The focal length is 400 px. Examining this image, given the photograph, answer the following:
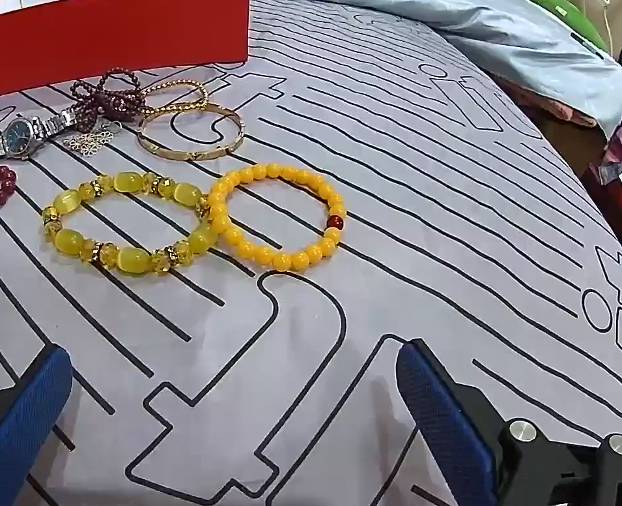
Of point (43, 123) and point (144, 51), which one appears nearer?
point (43, 123)

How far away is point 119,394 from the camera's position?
11.6 cm

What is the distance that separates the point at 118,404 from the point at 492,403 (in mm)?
134

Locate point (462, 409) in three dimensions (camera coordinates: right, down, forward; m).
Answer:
(0.037, 0.036, 0.085)

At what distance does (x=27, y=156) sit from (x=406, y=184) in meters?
0.213

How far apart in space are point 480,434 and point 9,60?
13.17 inches

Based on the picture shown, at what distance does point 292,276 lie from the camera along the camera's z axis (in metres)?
0.160

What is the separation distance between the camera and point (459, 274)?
0.568 feet

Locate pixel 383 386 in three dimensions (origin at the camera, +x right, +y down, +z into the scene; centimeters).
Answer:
(2.7, 4.6, 13.5)

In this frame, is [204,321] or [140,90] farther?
[140,90]

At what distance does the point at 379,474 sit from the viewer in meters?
0.115

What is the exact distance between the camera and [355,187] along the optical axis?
0.201 meters

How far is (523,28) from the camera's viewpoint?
480 mm

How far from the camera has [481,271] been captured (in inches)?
6.95

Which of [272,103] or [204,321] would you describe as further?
[272,103]

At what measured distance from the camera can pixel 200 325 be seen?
0.140m

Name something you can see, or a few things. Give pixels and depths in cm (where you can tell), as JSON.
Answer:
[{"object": "orange-yellow bead bracelet", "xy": [276, 216]}, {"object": "grey line-patterned bedsheet", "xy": [428, 253], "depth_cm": 17.8}]

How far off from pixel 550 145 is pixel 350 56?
183 millimetres
